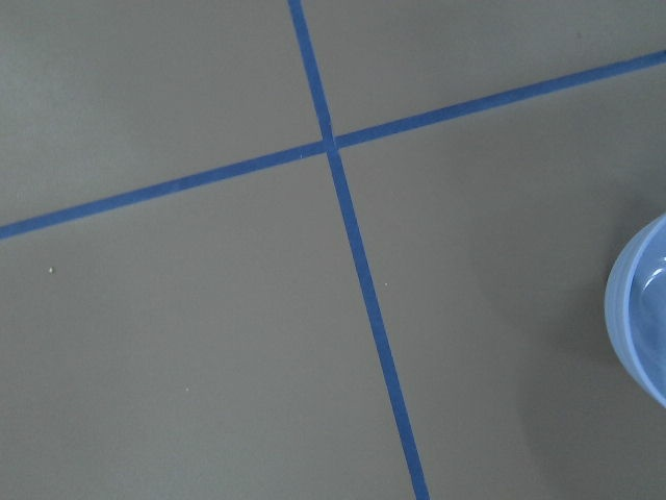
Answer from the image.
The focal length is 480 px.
**Question:** From the camera, how far is pixel <424, 231> (centimeters)?
**Answer:** 36.4 cm

**Question:** distance from camera to pixel <497, 194> (centimeters)?
**Answer:** 36.4 cm

**Question:** What's the depth to pixel <249, 25> (centimeters)?
**Answer:** 37.4 cm

